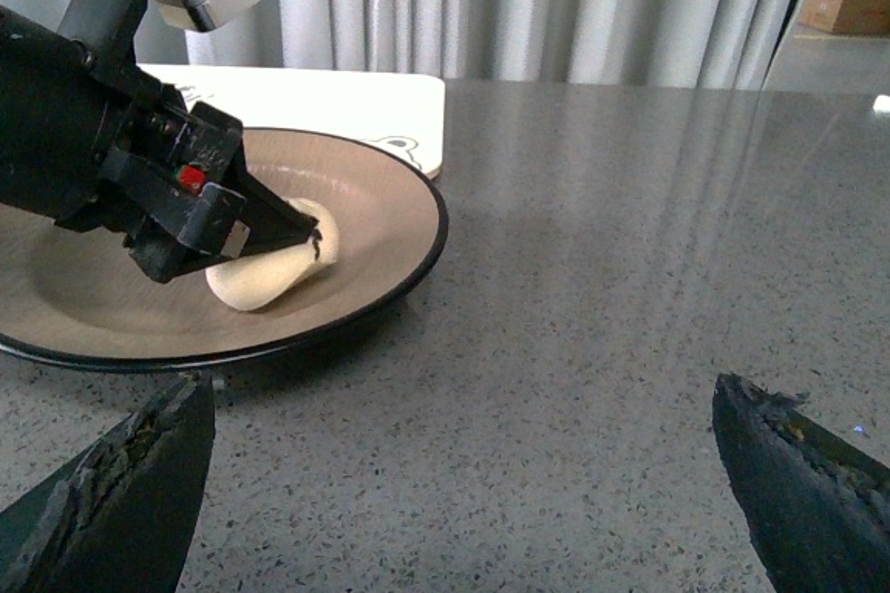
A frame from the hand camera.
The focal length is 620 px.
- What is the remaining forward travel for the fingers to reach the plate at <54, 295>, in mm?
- About 138 millimeters
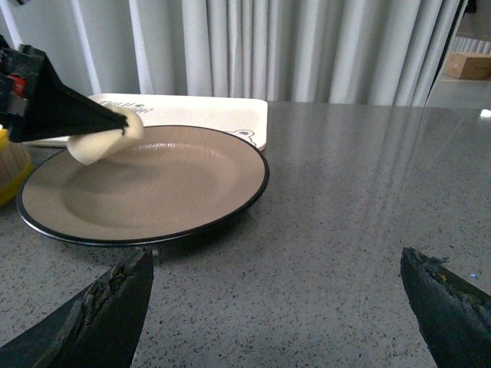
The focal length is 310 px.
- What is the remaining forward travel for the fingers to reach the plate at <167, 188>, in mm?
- About 202 millimeters
